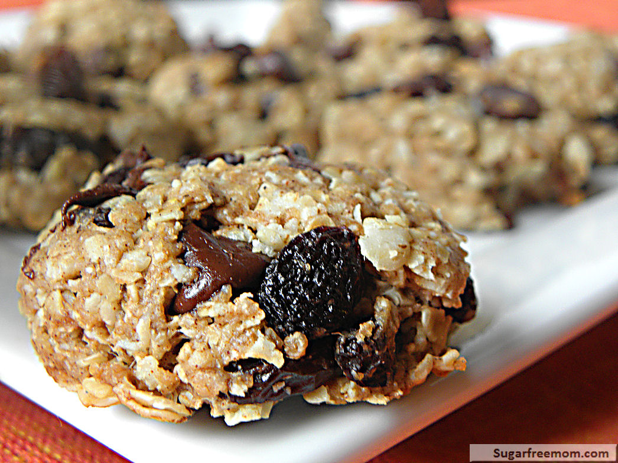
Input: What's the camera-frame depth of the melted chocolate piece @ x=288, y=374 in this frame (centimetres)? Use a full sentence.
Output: The range from the camera to the melted chocolate piece @ x=288, y=374 is 11.6 centimetres.
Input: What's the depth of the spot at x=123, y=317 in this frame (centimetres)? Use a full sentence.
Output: The range from the camera to the spot at x=123, y=317 is 12.0 centimetres.
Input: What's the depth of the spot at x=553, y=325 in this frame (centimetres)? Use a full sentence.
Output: The range from the camera to the spot at x=553, y=325 is 13.9 centimetres.
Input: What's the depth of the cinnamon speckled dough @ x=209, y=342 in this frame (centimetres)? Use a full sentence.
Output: The range from the camera to the cinnamon speckled dough @ x=209, y=342 is 11.7 centimetres.
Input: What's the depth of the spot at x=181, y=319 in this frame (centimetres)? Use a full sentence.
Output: The range from the camera to the spot at x=181, y=319 is 11.8 centimetres.
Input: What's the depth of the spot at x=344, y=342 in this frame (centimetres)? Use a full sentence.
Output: The range from the camera to the spot at x=344, y=342 is 11.8 centimetres.
